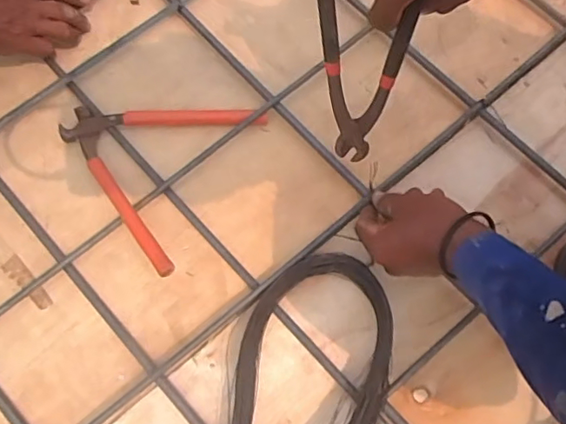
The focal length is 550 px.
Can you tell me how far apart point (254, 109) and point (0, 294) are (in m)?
0.322

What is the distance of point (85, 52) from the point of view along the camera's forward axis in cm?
65.8

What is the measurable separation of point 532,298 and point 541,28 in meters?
0.411

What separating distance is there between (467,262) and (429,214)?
0.071 meters

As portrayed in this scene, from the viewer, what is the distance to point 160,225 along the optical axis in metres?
0.576

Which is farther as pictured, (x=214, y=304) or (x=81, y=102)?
(x=81, y=102)

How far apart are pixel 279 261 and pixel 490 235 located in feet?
0.696

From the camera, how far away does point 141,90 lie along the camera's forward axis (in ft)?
2.091

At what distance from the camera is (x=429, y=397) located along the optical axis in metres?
0.522

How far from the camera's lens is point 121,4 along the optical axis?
2.213ft

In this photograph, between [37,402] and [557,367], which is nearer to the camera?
[557,367]

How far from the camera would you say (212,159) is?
0.605 metres

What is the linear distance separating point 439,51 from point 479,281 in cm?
32.5

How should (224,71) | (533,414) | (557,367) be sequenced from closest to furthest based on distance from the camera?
(557,367)
(533,414)
(224,71)

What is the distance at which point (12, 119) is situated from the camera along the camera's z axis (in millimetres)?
598

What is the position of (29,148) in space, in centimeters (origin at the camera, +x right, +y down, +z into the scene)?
(-27.5, -6.9, 60.5)

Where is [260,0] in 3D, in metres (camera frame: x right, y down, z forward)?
(-0.028, -0.261, 0.680)

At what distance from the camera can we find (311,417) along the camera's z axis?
512 mm

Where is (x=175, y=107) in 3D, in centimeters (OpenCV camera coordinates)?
(-12.3, -12.0, 63.3)

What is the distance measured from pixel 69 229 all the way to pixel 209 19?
0.295 meters

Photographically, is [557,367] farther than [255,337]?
No

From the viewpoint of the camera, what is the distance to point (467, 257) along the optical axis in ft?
1.426

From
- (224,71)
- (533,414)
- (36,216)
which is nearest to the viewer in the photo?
(533,414)
